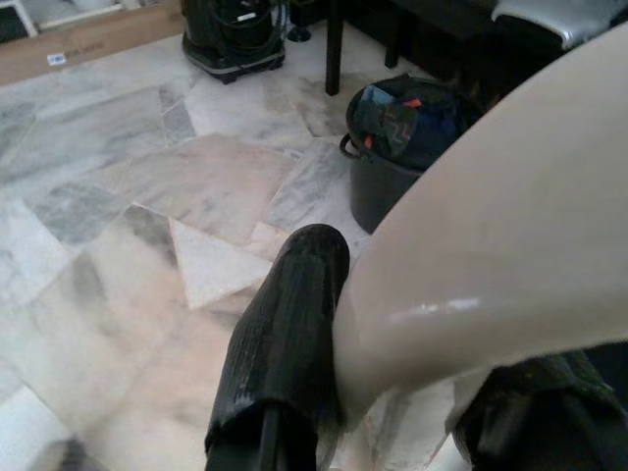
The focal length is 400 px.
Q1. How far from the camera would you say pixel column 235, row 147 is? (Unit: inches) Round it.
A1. Approximately 43 inches

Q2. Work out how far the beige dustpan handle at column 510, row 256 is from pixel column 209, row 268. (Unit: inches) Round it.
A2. Approximately 34 inches

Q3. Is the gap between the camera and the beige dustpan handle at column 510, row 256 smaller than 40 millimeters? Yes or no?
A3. No

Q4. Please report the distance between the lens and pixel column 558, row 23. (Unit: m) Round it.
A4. Approximately 0.58 meters

